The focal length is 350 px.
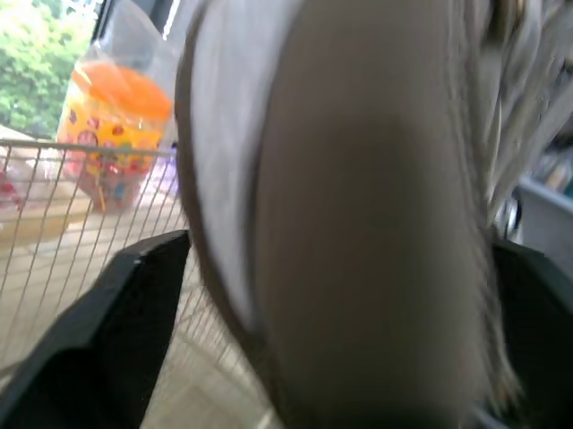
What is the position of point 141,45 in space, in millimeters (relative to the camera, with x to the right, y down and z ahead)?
(-168, -193, 396)

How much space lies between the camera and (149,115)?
16.80 inches

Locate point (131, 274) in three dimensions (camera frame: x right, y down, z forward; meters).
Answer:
(-0.031, 0.012, 0.069)

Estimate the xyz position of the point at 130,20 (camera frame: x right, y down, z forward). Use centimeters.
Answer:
(-17.8, -21.8, 38.9)

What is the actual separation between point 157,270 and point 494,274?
0.076 meters

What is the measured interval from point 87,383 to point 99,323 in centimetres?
1.1

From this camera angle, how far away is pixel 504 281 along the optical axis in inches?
3.07

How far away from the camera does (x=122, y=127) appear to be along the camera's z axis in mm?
420

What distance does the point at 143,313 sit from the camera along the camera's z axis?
2.81 inches

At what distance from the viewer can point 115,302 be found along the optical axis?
0.206ft

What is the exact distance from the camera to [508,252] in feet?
0.255

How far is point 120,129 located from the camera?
0.420 metres

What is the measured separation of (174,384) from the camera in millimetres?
318

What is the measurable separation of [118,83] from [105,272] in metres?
0.415

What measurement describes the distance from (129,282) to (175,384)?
0.297 meters

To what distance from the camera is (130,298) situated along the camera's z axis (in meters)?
0.067
